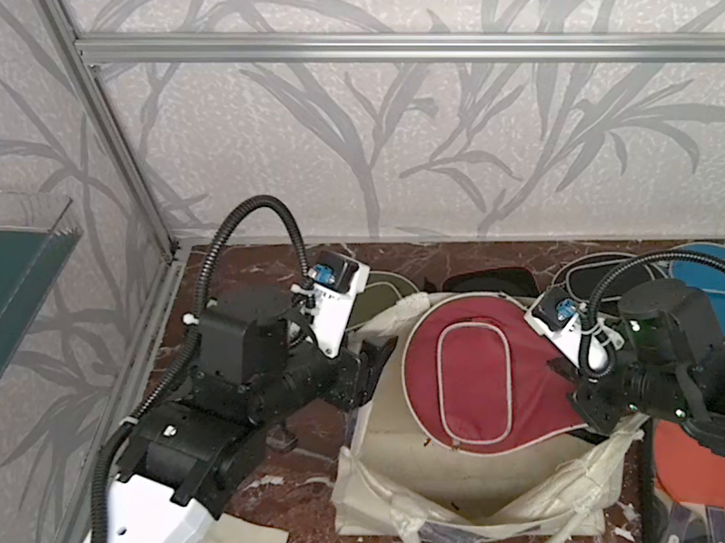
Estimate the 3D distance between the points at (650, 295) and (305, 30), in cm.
67.7
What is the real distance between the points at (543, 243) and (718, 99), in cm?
37.7
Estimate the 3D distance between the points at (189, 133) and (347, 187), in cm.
27.0
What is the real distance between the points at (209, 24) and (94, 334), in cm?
50.8
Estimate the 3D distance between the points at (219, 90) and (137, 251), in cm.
35.6
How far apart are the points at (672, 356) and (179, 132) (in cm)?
89.3
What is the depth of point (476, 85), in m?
1.039
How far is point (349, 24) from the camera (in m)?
0.955
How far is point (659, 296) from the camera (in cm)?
54.5
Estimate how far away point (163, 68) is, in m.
1.007
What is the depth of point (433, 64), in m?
1.008
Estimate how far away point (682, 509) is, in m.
0.888
